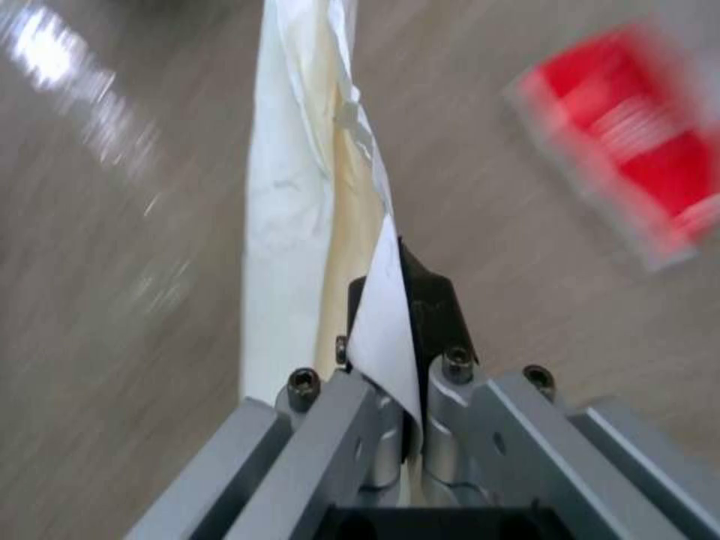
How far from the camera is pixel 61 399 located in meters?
0.23

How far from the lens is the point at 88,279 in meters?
0.27

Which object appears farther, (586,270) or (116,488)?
(586,270)

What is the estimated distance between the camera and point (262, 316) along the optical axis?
25.1 cm

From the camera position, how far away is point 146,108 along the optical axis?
0.36 metres

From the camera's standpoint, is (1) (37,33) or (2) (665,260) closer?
(2) (665,260)

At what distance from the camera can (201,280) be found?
27.1cm

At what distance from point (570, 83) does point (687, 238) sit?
0.13 meters

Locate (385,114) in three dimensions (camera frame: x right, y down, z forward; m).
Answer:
(0.024, -0.113, 0.349)

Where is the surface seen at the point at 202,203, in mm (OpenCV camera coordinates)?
(-133, -43, 305)

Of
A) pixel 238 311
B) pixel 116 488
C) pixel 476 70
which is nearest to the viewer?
pixel 116 488

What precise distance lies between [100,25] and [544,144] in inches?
19.74

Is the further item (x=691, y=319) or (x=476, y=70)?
(x=476, y=70)

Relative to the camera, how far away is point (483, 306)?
254 millimetres

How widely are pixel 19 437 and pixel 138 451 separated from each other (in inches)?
2.97

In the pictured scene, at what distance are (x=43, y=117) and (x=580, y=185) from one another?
0.50 metres

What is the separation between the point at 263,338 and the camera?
243 millimetres

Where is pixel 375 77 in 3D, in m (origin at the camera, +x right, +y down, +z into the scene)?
(0.015, -0.150, 0.375)

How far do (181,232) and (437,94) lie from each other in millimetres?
254

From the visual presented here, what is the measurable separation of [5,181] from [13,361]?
0.15 meters

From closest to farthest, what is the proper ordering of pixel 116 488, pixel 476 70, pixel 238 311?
pixel 116 488
pixel 238 311
pixel 476 70

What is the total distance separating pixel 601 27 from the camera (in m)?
0.40

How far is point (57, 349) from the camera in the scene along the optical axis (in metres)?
0.25
